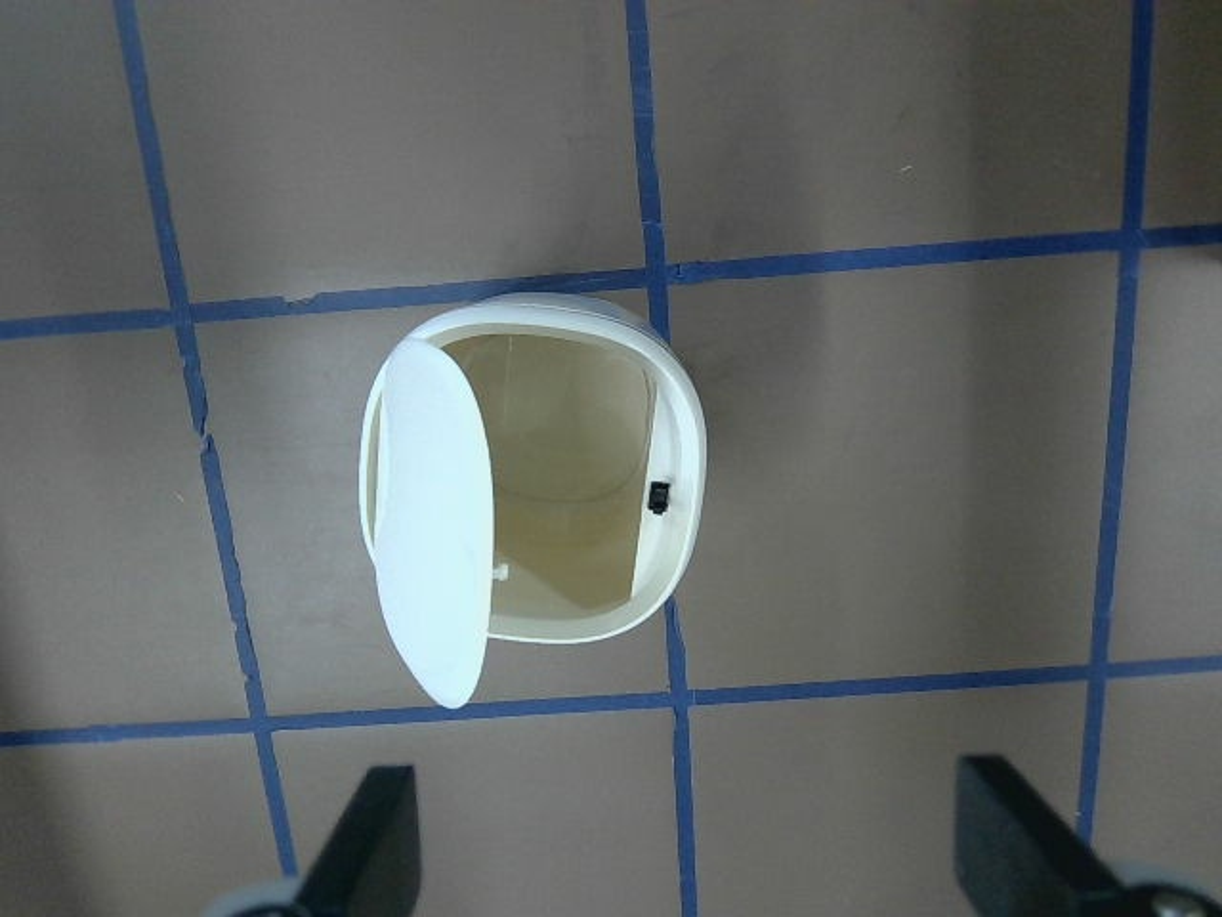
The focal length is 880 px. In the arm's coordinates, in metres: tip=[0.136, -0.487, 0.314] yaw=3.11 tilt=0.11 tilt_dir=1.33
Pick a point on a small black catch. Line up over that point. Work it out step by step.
Small black catch: at (657, 501)
Spot straight below the gripper: (659, 515)
Error right in the image: about 0.000 m
Error up in the image: about 0.006 m
Image right, in the arm's axes = (cos(yaw), sin(yaw)) = (cos(3.11), sin(3.11)) = (-1.000, 0.032)
Image up, in the arm's axes = (-sin(yaw), cos(yaw)) = (-0.032, -1.000)
Move = error right * image right + error up * image up = 0.000 * (-1.000, 0.032) + 0.006 * (-0.032, -1.000) = (0.000, -0.006) m
Target = tip + move = (0.136, -0.487) + (0.000, -0.006) = (0.136, -0.493) m
Distance to move = sqrt(0.000^2 + (-0.006)^2) = 0.006 m
Lined up to begin with (within 0.02 m)? 0.006 < 0.02, so yes
